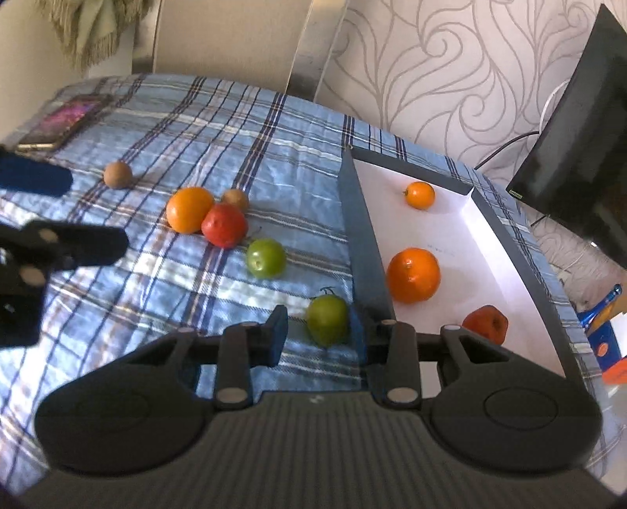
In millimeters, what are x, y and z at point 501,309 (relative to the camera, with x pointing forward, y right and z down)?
(231, 173, 65)

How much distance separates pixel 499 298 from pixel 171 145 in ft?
1.21

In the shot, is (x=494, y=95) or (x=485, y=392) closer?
(x=485, y=392)

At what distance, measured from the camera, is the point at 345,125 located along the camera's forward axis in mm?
401

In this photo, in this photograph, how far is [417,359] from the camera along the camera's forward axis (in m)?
0.07

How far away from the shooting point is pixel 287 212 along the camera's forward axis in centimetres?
24.4

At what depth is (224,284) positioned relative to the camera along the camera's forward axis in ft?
0.58

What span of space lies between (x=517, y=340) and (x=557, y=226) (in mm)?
742

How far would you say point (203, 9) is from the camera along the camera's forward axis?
370 mm

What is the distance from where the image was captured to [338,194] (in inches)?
11.37

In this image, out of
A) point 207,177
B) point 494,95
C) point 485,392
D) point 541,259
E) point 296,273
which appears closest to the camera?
point 485,392

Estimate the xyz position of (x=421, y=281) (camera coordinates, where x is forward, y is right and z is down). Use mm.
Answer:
(183, 68, 27)

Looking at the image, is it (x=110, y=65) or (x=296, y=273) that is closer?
(x=296, y=273)

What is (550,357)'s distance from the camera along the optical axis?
0.17m

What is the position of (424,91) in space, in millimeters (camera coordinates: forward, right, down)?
(500, 214, -299)

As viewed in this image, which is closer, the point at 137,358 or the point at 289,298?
the point at 137,358

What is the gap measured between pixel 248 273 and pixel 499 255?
249 mm

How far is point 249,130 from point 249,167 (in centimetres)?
9.2

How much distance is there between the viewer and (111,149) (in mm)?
239

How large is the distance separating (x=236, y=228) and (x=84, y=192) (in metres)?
0.15

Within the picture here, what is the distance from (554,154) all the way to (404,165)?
0.46m

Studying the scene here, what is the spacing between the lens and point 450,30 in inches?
15.87

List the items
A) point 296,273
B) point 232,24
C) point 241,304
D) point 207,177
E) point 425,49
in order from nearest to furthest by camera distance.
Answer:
point 241,304 < point 296,273 < point 207,177 < point 232,24 < point 425,49
